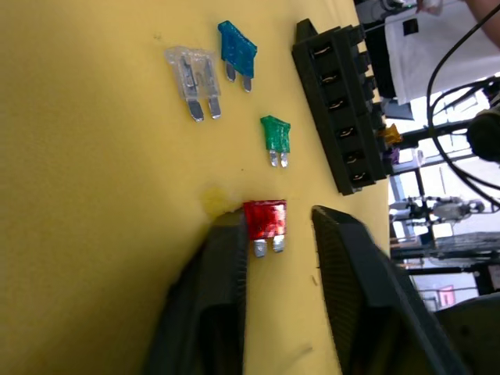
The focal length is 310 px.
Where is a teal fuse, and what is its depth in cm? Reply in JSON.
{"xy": [236, 51], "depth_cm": 11.2}
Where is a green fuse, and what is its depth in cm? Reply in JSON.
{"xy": [275, 135], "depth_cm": 12.6}
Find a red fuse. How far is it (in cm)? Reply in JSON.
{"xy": [265, 219], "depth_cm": 10.4}
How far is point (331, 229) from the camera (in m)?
0.08
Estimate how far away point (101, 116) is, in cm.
6.6
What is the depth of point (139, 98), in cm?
7.5
